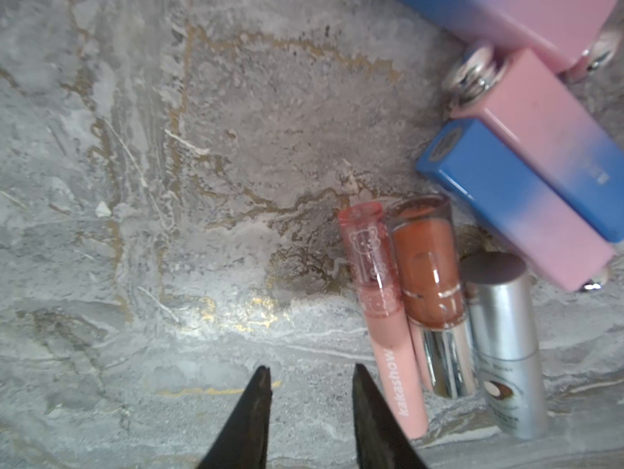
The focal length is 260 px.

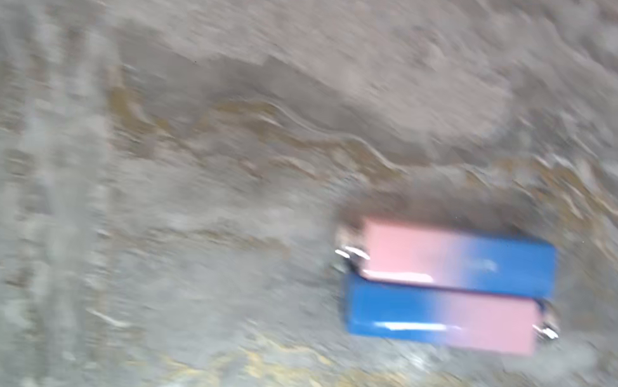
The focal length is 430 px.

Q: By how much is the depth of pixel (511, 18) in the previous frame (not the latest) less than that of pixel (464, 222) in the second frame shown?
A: 10.9 cm.
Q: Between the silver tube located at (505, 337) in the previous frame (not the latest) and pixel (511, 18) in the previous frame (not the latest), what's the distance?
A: About 10.2 cm.
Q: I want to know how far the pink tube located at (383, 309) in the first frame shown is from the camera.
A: About 10.4 cm.
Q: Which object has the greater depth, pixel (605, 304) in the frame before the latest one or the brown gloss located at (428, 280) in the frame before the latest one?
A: Pixel (605, 304) in the frame before the latest one.
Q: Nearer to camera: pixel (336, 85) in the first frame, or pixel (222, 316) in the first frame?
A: Pixel (336, 85) in the first frame.
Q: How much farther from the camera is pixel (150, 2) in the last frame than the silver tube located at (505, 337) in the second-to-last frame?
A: 6.3 cm.
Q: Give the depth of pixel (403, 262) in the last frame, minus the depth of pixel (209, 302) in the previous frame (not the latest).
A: 3.9 cm.
